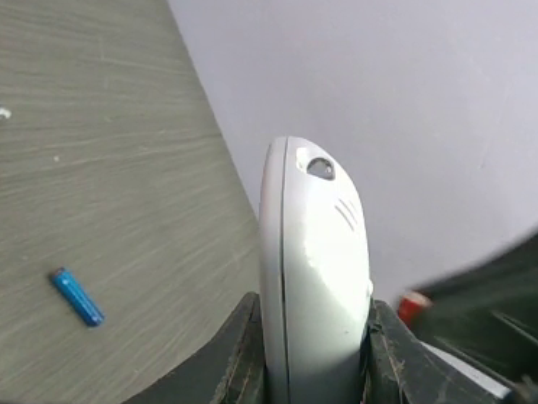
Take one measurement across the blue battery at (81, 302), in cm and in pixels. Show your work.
Physical size ≈ 4.3 cm
Opposite edges: (56, 271), (99, 324)
Size in pixels = √((99 − 56)² + (324 − 271)²) = 68 px
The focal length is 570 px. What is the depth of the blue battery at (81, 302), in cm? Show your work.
Distance = focal length × physical size ÷ size in pixels = 570 × 4.3 ÷ 68 = 36.0 cm
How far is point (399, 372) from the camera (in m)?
0.09
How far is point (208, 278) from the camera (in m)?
0.56
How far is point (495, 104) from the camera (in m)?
0.73
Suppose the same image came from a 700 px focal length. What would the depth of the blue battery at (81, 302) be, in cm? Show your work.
Distance = focal length × physical size ÷ size in pixels = 700 × 4.3 ÷ 68 = 44.3 cm
